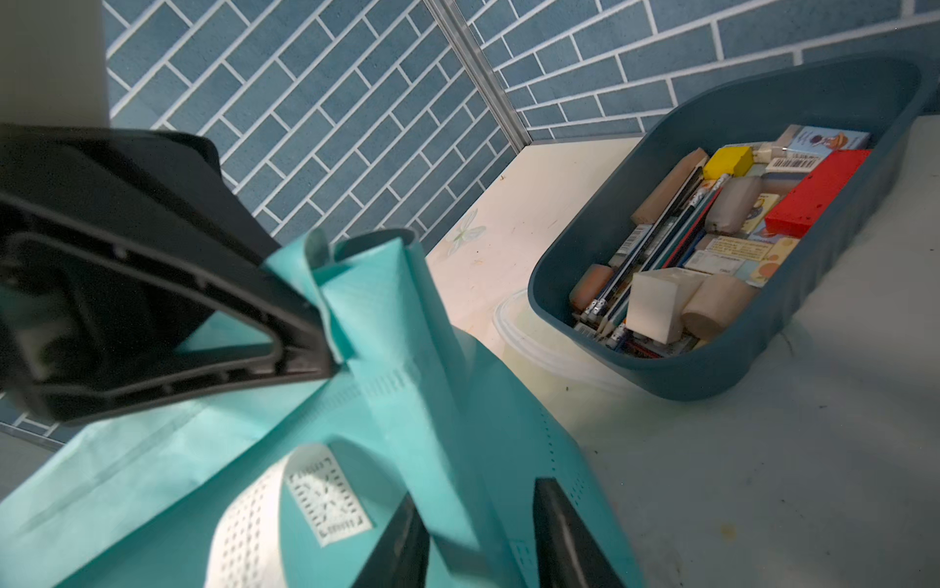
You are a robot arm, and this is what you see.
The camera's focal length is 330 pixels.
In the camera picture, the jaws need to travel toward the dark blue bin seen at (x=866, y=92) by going up.
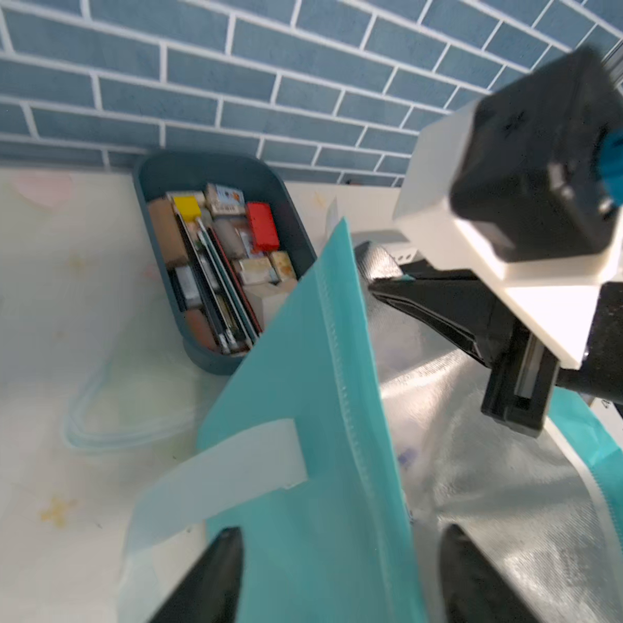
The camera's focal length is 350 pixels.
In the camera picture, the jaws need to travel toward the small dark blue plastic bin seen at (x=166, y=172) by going up.
